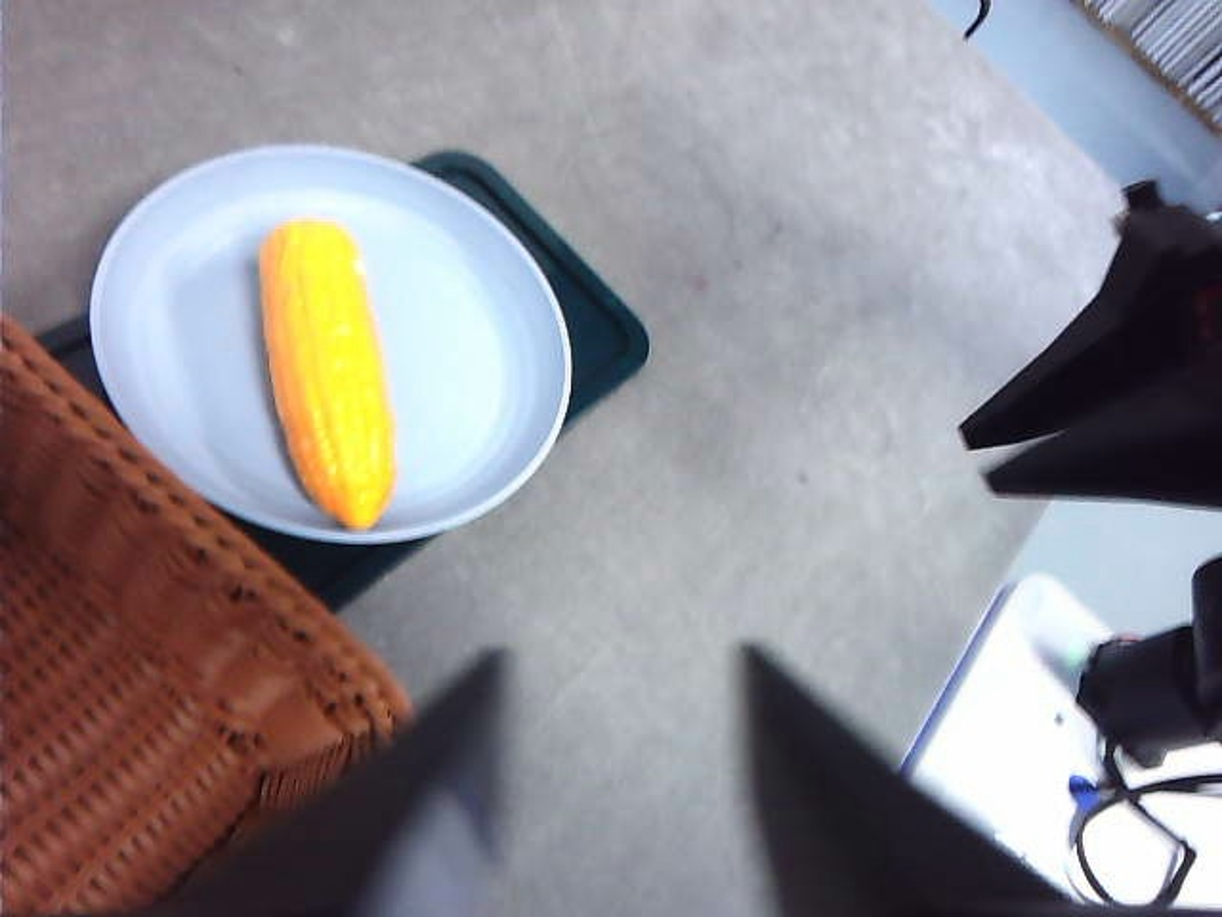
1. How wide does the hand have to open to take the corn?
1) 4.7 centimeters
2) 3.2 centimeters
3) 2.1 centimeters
1
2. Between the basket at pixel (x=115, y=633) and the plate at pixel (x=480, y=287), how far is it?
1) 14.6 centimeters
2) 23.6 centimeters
2
